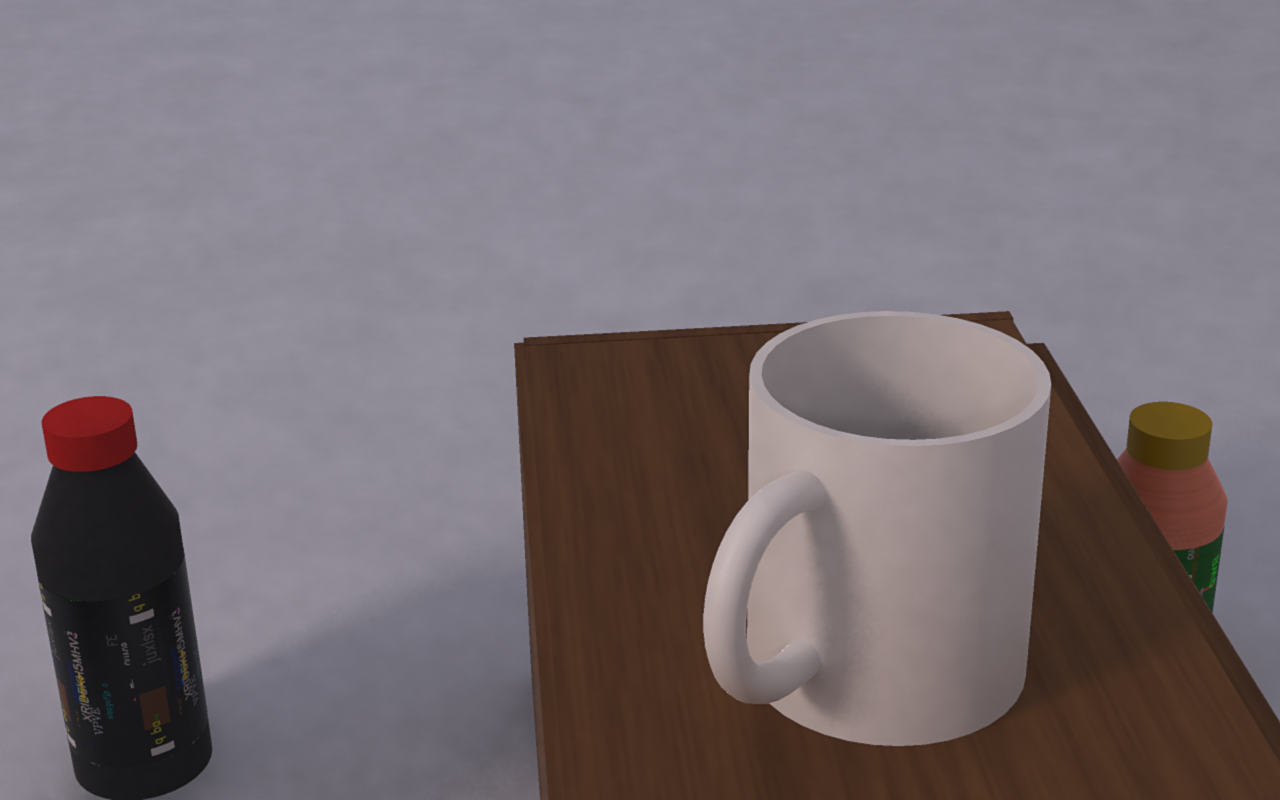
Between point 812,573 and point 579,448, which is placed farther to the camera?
point 579,448

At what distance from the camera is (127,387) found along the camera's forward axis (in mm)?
1008

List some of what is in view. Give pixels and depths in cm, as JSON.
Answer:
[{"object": "mug", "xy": [884, 528], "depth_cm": 47.1}]

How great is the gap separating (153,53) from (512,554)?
31.17 inches

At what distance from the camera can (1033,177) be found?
4.085 ft

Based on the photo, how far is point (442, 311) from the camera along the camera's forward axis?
1.083m

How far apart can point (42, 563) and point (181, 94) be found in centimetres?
80.1

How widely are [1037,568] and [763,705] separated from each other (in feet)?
0.343

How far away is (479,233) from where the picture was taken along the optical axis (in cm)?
118.0

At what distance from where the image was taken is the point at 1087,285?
109.8 cm

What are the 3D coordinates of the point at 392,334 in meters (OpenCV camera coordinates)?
(-0.132, -0.035, 1.058)

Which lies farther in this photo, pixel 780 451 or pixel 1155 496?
pixel 1155 496

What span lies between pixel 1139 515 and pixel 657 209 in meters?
0.631

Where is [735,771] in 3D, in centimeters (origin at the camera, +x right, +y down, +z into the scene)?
(2.4, 9.2, 49.2)

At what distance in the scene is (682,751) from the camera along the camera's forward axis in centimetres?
49.9

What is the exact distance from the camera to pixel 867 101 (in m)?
1.379

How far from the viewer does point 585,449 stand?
0.640 m

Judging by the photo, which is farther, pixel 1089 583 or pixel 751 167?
pixel 751 167
